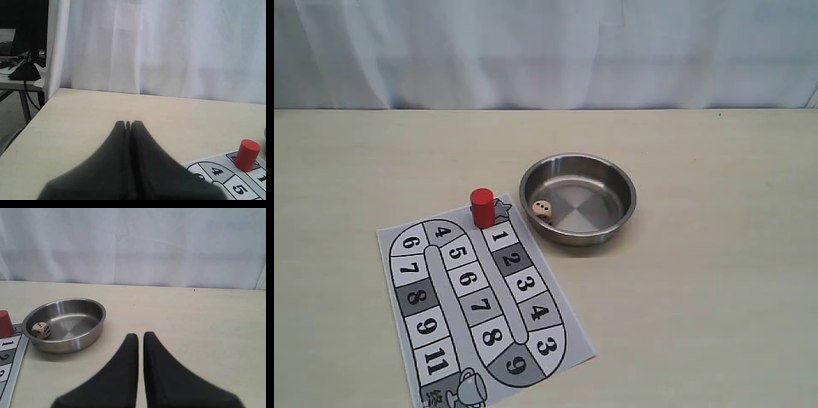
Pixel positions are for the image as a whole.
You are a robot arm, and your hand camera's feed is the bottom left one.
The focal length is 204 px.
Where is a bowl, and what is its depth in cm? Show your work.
Pixel: (61, 345)
Opposite edges: (23, 332), (103, 320)
Size in the image = √((103 − 23)² + (332 − 320)²) = 81 px
Actual size ≈ 16.1 cm
Distance = focal length × actual size ÷ size in the image = 204 × 16.1 ÷ 81 = 40.5 cm
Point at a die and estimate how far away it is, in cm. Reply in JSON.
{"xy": [41, 330], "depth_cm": 44.8}
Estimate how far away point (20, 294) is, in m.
0.670
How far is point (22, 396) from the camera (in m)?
0.336
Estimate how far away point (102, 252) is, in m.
0.671
